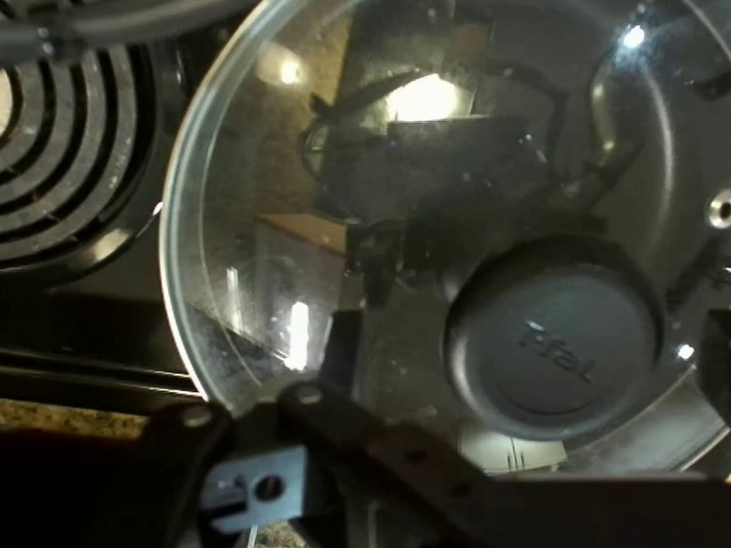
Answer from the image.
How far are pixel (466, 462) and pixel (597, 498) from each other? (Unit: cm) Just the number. 2.0
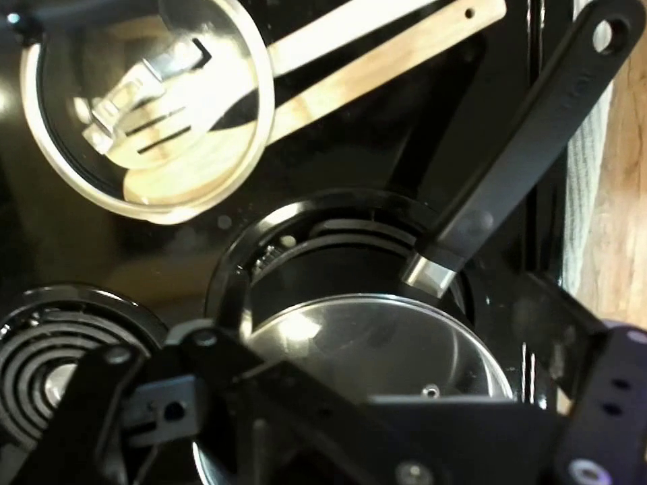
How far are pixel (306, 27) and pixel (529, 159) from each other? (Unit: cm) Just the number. 16.8
